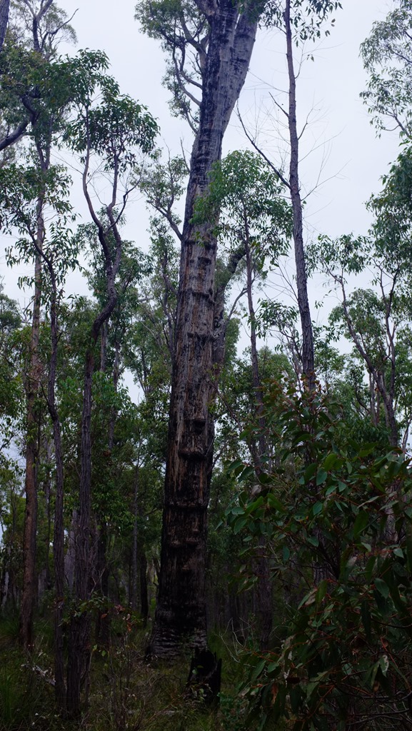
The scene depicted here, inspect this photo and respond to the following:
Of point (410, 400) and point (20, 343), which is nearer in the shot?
point (20, 343)

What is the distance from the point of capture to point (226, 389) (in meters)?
15.3

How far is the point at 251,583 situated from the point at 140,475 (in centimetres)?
2014

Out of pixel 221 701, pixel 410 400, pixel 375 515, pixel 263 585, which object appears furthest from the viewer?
pixel 410 400

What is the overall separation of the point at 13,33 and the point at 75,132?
862 cm

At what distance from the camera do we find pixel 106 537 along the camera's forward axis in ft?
52.6

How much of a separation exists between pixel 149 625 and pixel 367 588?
66.0 ft

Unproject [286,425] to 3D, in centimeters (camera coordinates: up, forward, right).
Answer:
(-36, 365, 48)

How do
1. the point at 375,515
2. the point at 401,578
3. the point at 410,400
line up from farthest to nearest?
1. the point at 410,400
2. the point at 375,515
3. the point at 401,578

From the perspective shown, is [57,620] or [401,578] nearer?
[401,578]

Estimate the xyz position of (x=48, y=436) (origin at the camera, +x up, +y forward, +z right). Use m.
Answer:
(-2.16, 18.58, -4.77)

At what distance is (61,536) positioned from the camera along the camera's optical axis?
6.41 m

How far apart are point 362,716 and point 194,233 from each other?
855 centimetres

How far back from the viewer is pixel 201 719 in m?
5.98

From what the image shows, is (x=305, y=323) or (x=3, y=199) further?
(x=3, y=199)

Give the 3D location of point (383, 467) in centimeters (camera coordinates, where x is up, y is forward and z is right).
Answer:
(-41, 243, 71)

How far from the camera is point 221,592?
107 ft

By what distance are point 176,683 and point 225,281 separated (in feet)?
35.2

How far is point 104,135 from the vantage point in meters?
11.0

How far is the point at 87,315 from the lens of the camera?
18094 mm

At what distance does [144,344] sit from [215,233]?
597 inches

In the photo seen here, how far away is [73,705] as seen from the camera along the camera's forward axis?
5.44 m

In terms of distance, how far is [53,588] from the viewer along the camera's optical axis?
25.2 metres
